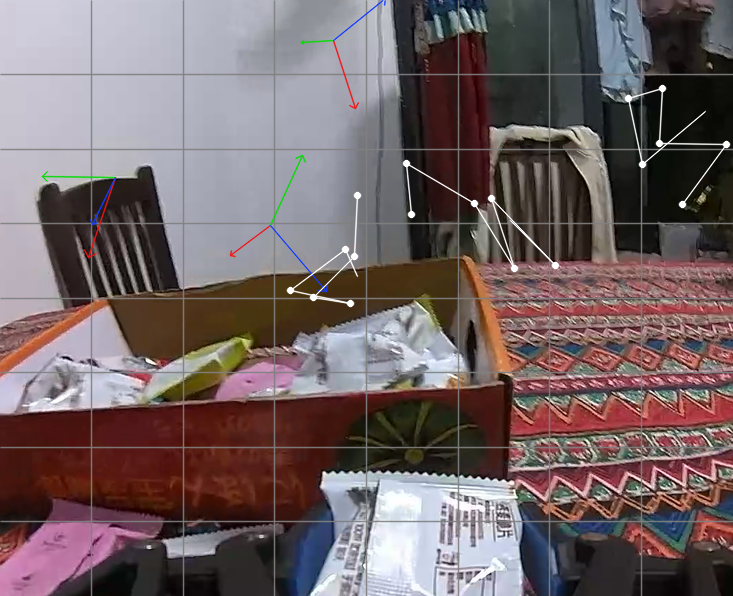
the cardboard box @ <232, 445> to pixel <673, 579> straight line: 6.7 inches
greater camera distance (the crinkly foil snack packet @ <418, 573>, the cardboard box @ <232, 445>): the cardboard box
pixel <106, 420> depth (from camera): 8.0 inches
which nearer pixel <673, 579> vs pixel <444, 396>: pixel <673, 579>
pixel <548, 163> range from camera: 61.0 inches
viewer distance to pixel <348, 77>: 72.3 inches
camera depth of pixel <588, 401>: 11.7 inches
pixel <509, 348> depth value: 15.5 inches
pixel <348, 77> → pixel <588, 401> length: 70.8 inches
